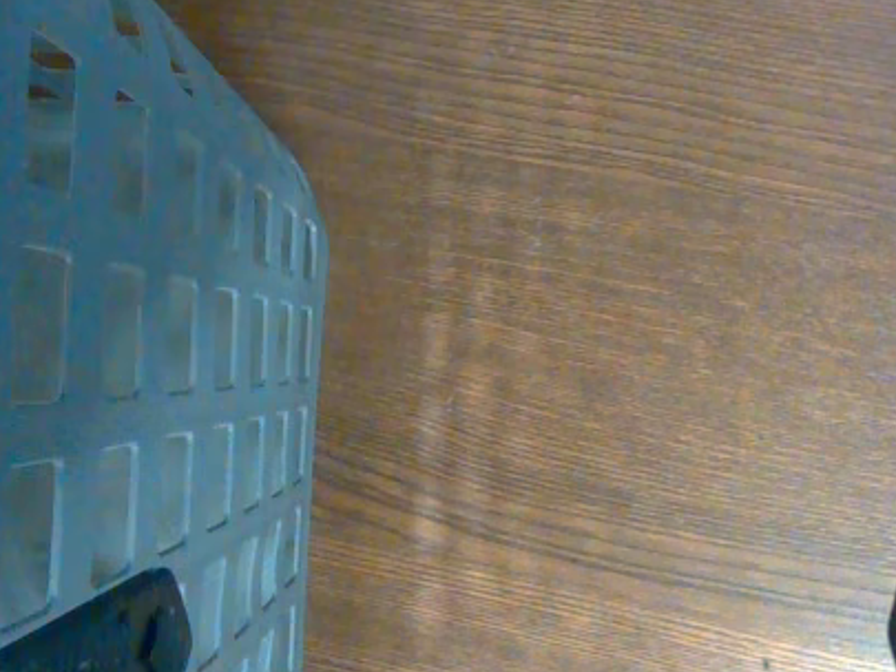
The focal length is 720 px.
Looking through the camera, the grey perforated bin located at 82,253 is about 13.6cm away.
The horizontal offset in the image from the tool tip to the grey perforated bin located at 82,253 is 8.8cm left.
